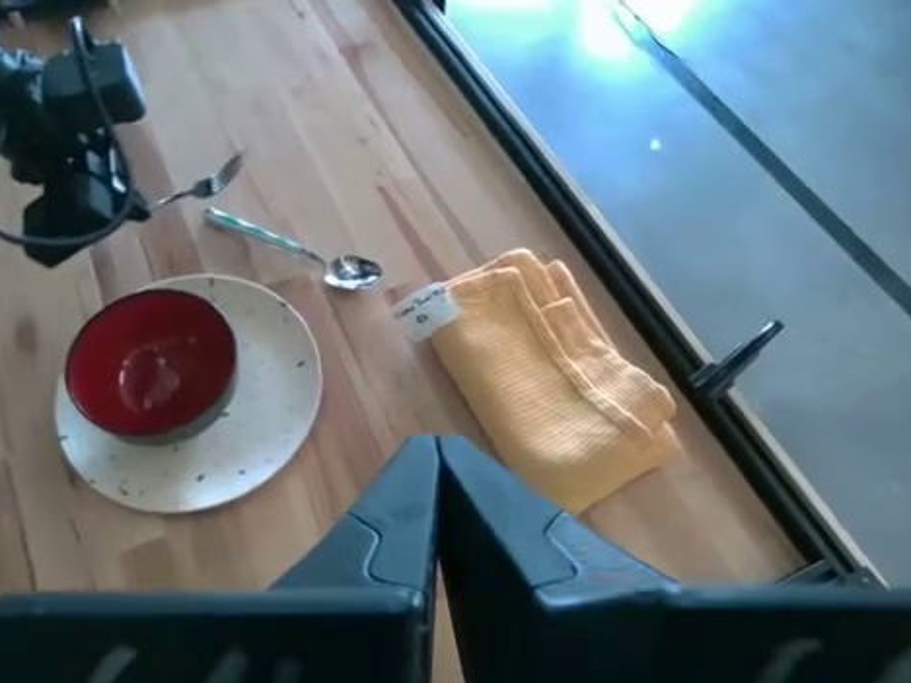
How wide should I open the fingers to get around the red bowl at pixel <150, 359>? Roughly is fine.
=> around 0.11 metres
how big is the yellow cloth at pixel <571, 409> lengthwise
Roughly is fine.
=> around 0.20 metres
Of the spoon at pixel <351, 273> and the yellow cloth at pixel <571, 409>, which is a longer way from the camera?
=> the spoon
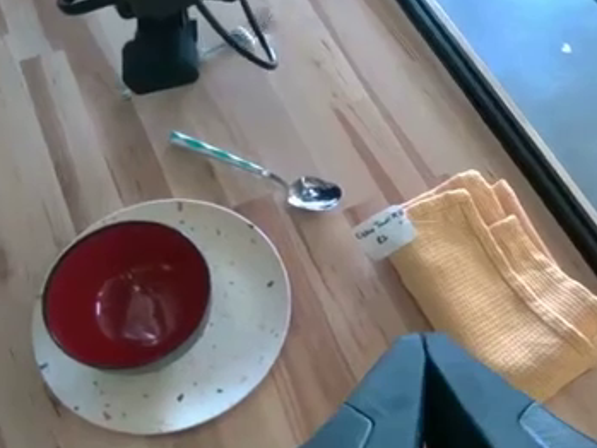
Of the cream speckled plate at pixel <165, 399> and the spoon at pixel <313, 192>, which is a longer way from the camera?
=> the spoon
